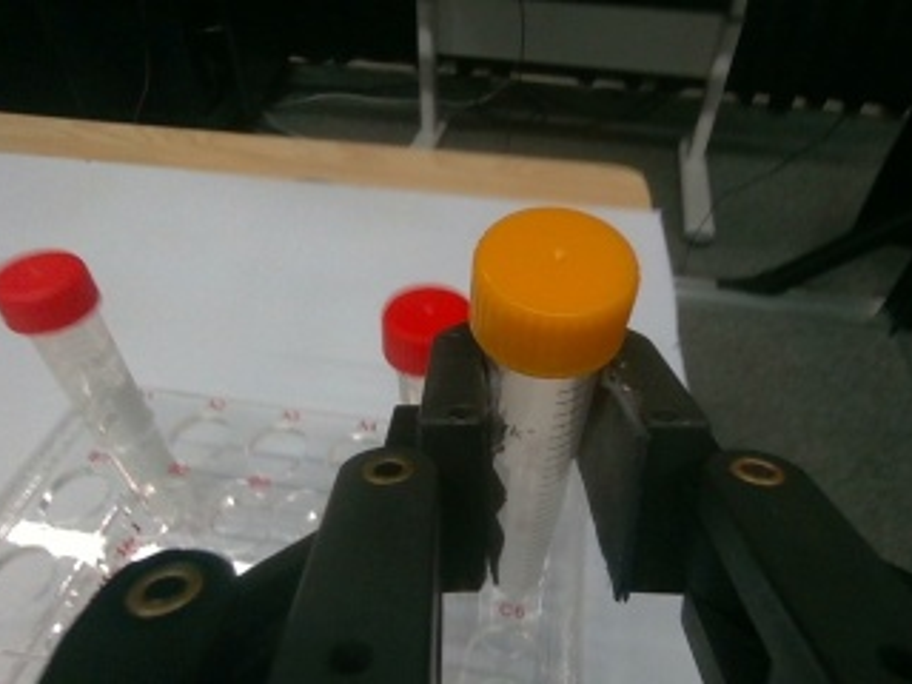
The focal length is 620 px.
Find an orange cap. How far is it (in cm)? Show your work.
Position in the image: (554, 263)
Opposite edges: (554, 209), (554, 377)
Size in pixels = 377 - 209 = 168 px
Actual size ≈ 1.9 cm
Depth = focal length * actual size / size in pixels = 620 * 1.9 / 168 = 7.0 cm
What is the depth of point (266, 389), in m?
0.288
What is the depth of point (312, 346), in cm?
30.9
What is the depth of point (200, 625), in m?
0.051
